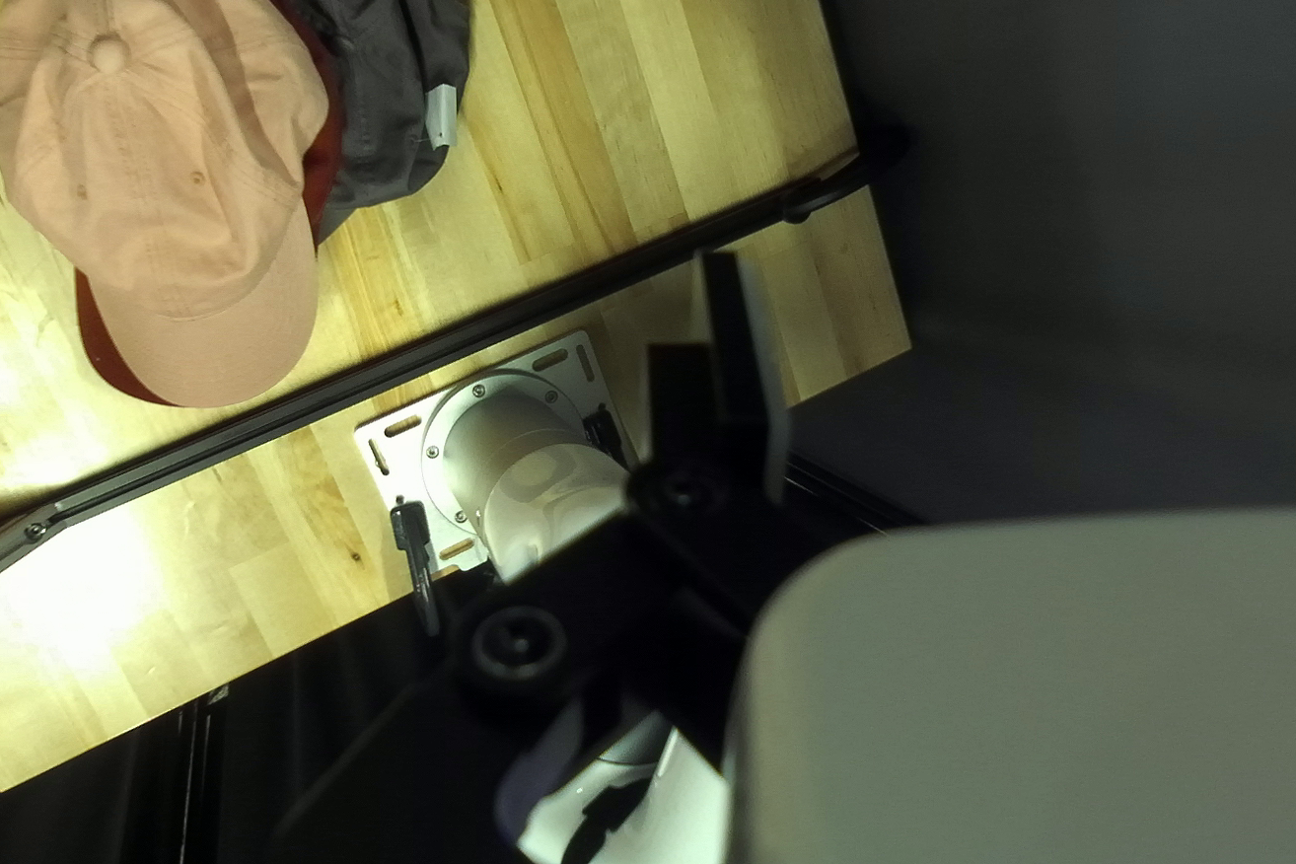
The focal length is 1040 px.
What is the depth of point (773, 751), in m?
0.067
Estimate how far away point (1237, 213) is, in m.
0.546
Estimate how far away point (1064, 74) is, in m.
0.612
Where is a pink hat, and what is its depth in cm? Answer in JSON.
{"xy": [151, 78], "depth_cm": 52.2}
